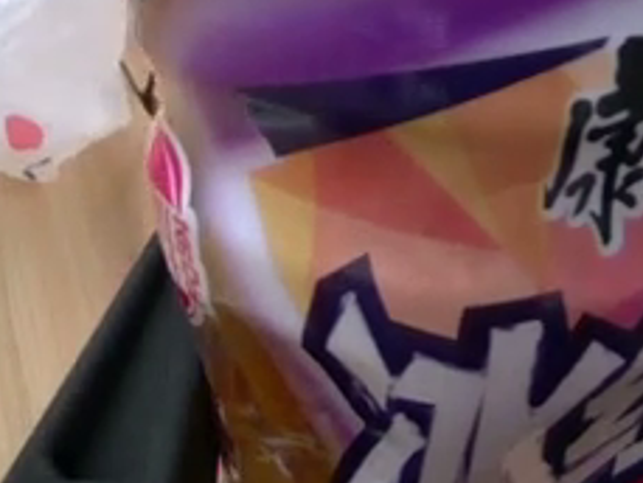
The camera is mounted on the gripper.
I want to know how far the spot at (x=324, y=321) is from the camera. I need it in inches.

Around 3 inches.

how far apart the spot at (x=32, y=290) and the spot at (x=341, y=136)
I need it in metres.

Around 0.29 metres.

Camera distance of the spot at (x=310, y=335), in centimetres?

Around 7 centimetres.

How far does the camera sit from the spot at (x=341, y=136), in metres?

Around 0.06 metres.

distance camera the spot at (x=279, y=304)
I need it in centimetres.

Around 7 centimetres.

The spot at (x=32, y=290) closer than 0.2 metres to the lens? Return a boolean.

False

